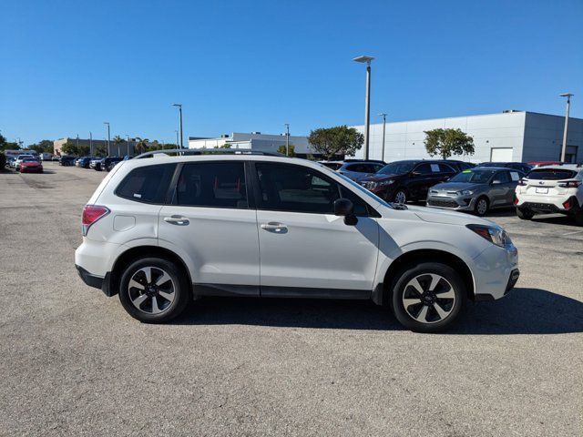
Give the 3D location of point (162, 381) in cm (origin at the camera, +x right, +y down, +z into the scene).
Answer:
(-98, 124, 339)

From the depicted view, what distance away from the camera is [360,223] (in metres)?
4.29

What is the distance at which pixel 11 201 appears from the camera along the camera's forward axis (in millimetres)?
16594

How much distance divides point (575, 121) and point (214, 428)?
221ft

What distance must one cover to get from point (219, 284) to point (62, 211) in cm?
1131

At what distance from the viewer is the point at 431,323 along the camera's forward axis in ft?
14.2

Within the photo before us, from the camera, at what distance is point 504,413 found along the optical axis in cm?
303

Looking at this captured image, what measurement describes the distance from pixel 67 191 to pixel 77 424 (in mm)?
21919

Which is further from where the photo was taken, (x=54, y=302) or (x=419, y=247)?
(x=54, y=302)

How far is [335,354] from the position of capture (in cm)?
389

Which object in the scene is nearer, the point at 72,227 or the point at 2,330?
the point at 2,330

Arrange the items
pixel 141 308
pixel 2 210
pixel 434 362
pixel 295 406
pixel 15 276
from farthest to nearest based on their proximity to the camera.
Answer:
pixel 2 210 → pixel 15 276 → pixel 141 308 → pixel 434 362 → pixel 295 406

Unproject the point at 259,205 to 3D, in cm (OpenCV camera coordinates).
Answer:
(-32, -13, 442)

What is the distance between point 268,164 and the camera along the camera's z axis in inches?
179

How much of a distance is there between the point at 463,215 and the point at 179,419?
3.40 metres

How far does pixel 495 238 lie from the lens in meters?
4.38

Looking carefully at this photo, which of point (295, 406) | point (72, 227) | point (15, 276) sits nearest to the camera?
point (295, 406)

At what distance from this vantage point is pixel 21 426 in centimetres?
281

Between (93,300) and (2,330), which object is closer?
(2,330)

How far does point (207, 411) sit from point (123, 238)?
211 cm

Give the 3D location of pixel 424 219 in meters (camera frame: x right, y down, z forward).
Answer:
(1.30, 0.01, 4.36)

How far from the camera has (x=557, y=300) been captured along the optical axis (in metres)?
5.44

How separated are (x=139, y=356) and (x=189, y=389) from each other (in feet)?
2.48
